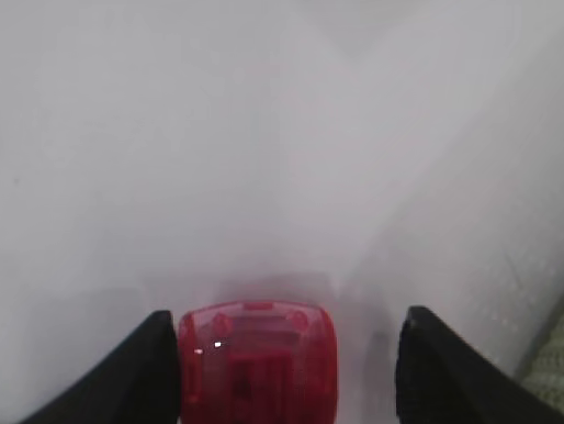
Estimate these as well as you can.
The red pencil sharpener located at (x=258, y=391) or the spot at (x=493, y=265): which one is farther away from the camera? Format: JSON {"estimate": "spot at (x=493, y=265)"}
